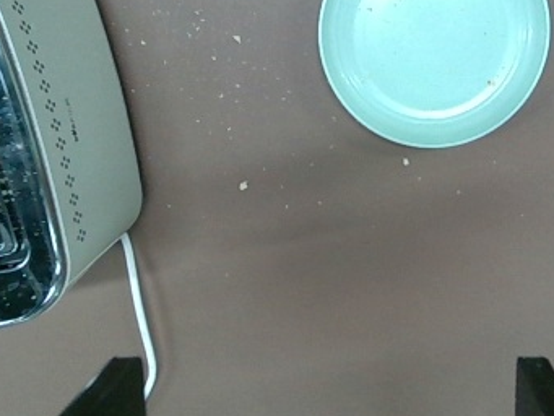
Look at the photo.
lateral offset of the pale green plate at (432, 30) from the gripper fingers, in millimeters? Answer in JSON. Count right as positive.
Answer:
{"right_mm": 63}
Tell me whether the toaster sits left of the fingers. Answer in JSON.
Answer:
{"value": true}
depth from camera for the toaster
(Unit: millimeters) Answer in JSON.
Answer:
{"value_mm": 446}
